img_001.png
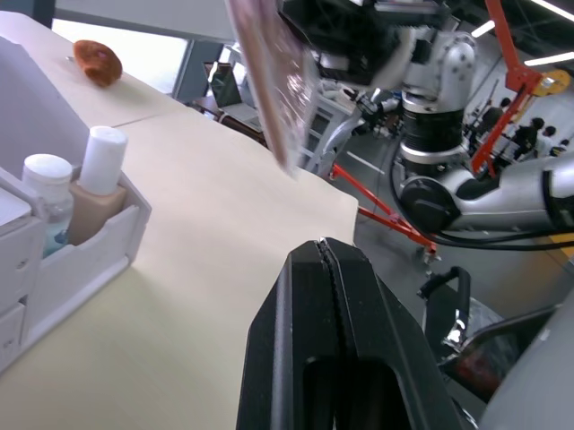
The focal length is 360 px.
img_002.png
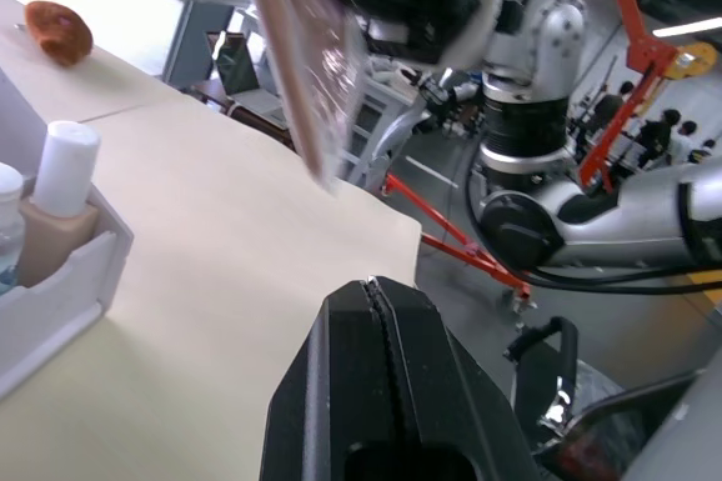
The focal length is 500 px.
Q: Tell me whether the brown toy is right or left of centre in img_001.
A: left
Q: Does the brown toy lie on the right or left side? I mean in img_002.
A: left
